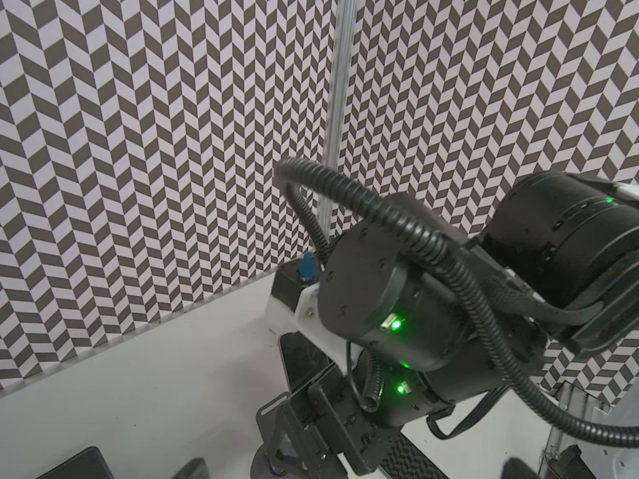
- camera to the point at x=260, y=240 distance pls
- 0.886 meters.
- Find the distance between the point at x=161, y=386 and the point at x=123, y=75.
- 0.460 meters.
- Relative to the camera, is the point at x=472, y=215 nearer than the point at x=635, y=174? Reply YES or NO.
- NO.
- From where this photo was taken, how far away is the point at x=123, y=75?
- 0.552 meters.
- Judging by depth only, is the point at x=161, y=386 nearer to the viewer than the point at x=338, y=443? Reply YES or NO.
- NO.
